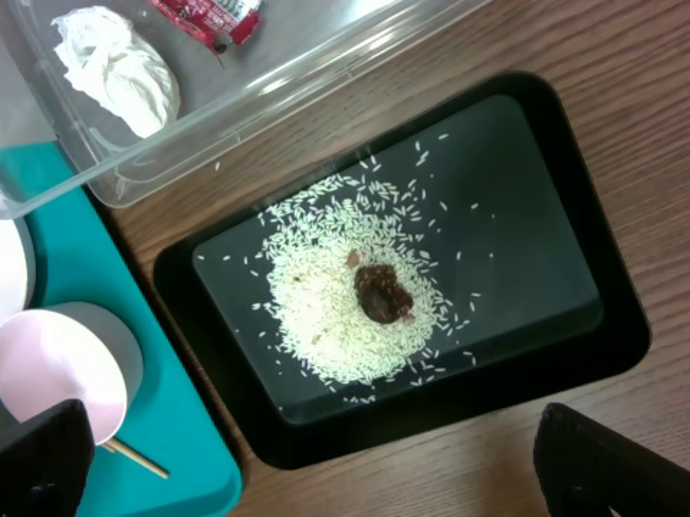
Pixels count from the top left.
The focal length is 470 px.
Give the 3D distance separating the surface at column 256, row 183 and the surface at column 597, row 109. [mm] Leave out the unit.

216

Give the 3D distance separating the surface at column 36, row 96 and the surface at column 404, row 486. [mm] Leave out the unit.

398

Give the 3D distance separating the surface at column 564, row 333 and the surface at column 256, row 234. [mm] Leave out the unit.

220

